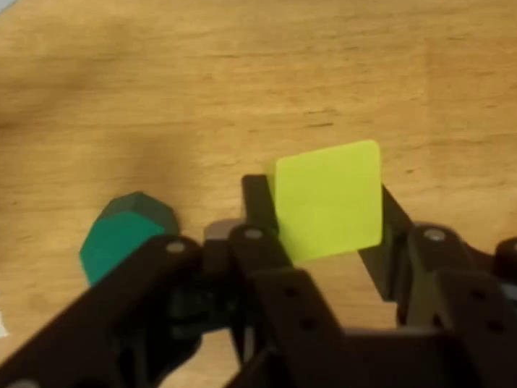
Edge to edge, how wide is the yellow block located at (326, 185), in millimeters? 28 millimeters wide.
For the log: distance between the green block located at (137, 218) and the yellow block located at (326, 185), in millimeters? Looks like 97 millimeters.
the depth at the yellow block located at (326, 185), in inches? It's roughly 5.5 inches from the lens.
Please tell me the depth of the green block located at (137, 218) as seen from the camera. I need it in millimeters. Looks like 213 millimeters.
